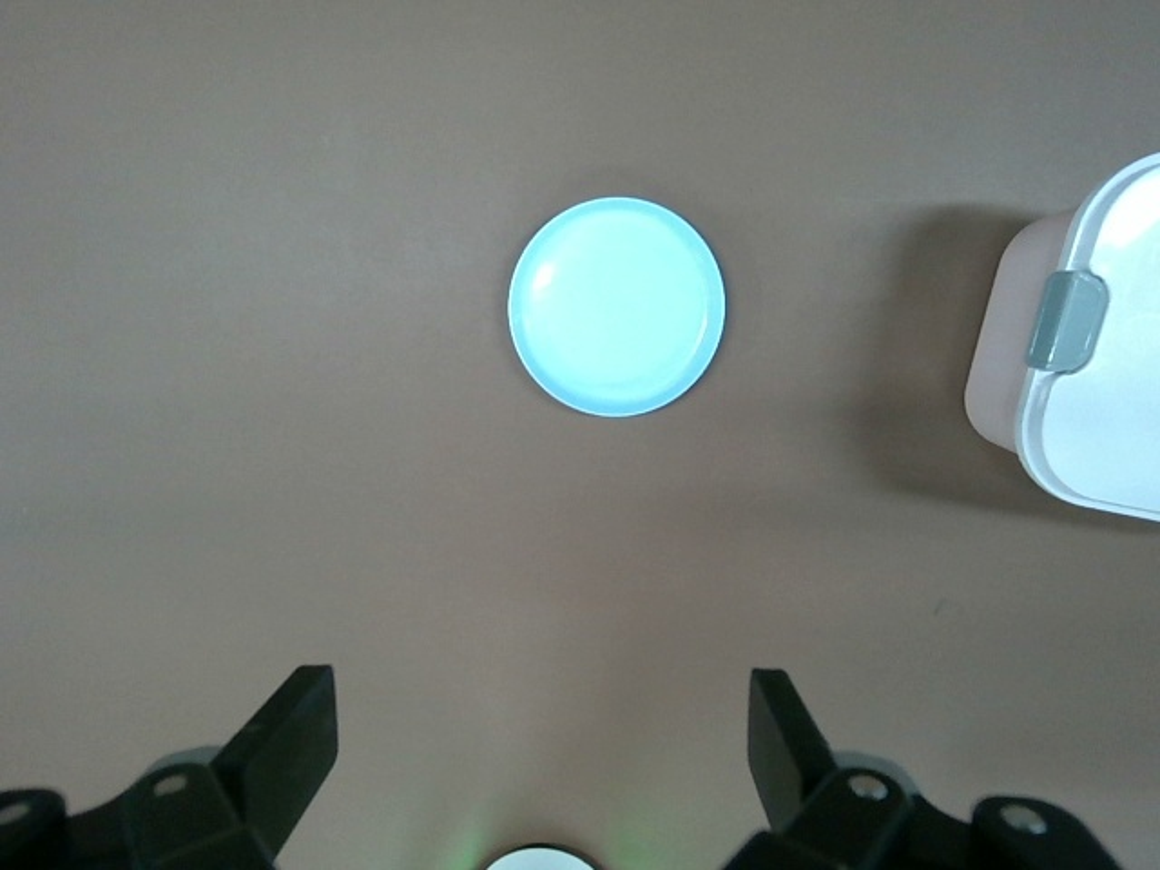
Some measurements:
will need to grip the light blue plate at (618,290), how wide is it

approx. 18.4 cm

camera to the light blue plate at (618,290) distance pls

approx. 61.1 cm

